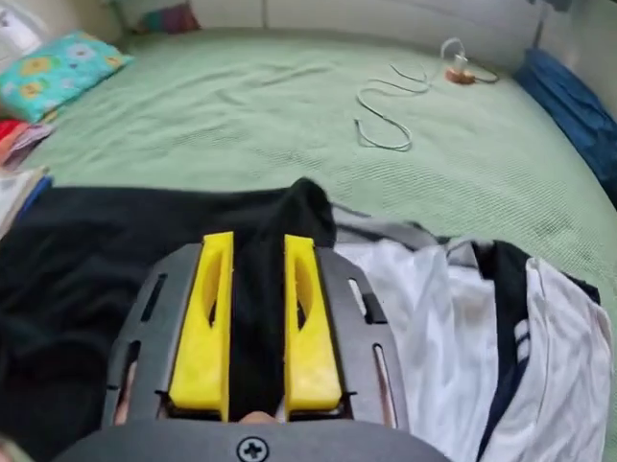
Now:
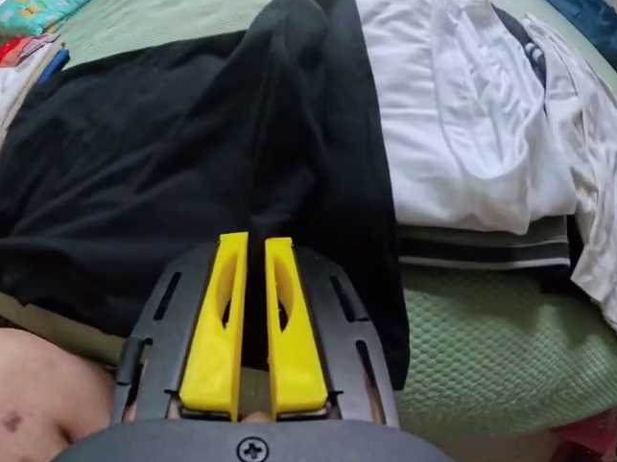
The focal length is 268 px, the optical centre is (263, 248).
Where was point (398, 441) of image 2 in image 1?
on the gripper
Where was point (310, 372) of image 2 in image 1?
moved
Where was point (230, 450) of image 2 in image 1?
on the gripper
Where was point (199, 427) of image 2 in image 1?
on the gripper
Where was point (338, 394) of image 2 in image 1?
on the gripper
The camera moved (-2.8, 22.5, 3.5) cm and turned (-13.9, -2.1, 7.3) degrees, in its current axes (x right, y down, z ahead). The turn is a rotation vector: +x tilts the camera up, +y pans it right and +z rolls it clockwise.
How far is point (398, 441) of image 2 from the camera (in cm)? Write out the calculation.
Match in image 1: it moves with the camera, so can't triangulate
Depth ≈ 4.4 cm
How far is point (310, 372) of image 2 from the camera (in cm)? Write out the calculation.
Match in image 1: it moved, so can't triangulate
Depth ≈ 6.6 cm
